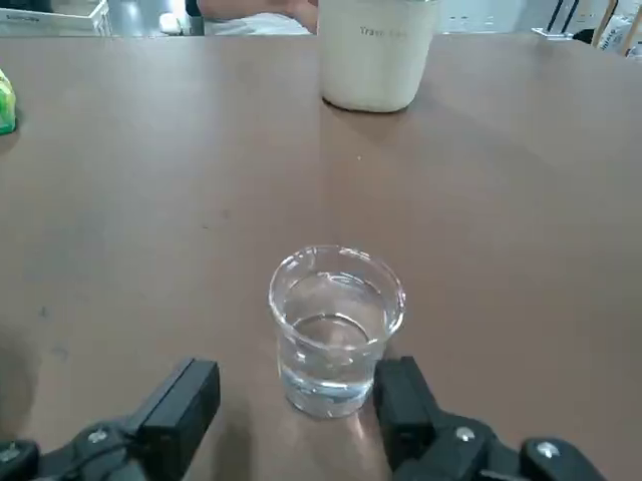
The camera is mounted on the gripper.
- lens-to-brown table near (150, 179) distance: 33.9 cm
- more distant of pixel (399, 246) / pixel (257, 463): pixel (399, 246)
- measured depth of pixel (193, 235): 29.1 cm
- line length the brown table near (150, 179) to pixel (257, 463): 25.5 cm
